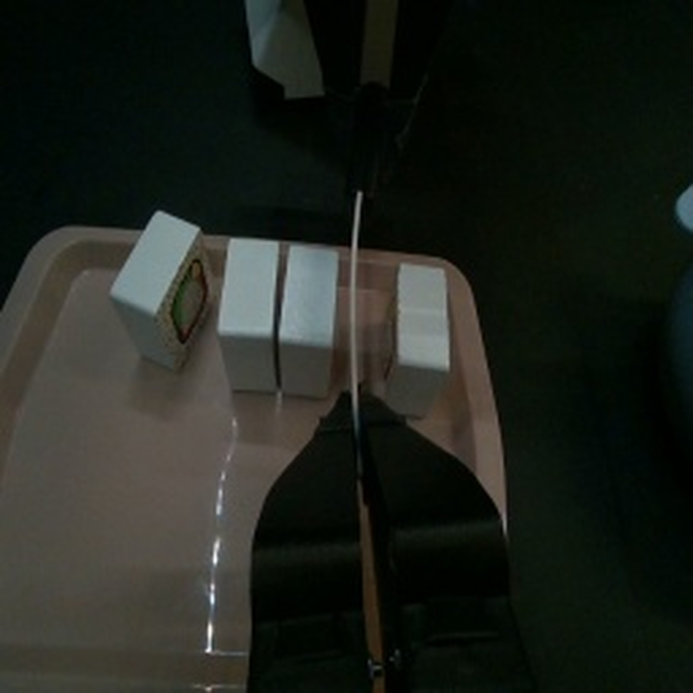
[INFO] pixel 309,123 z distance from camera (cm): 32
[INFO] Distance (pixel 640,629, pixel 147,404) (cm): 26
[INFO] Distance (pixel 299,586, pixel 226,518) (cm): 15
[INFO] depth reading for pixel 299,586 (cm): 7
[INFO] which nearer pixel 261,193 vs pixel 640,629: pixel 640,629
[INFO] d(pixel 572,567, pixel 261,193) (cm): 25
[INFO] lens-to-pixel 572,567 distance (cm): 21
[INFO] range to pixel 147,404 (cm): 22
